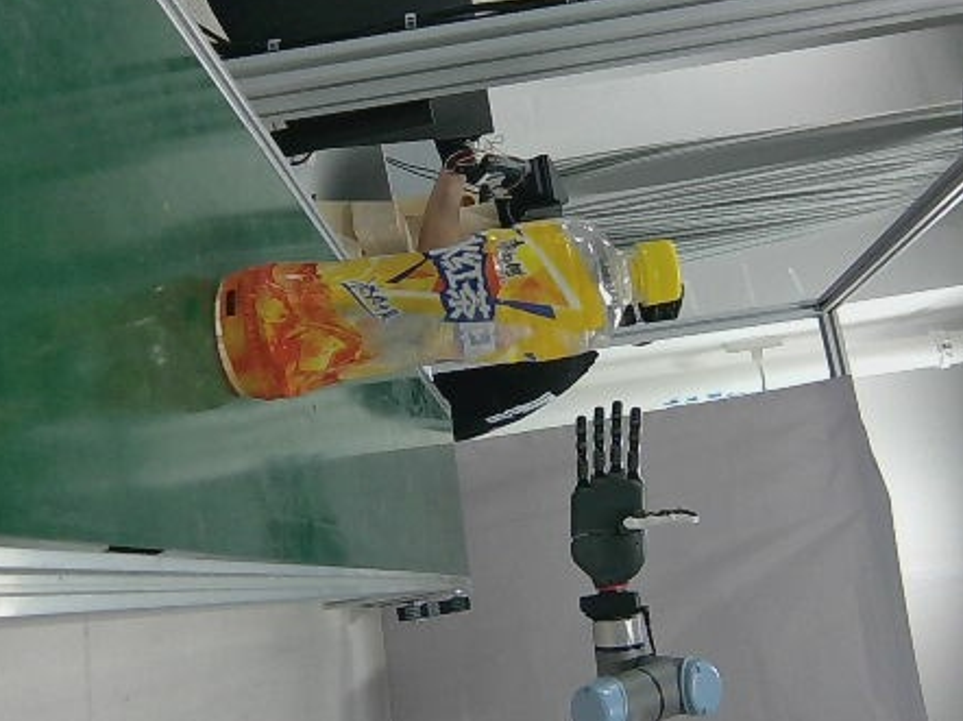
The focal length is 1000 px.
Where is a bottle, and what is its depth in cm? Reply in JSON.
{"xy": [541, 290], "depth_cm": 46.0}
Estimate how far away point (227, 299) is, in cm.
46.7
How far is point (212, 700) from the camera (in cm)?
96.4
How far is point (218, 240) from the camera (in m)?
0.494
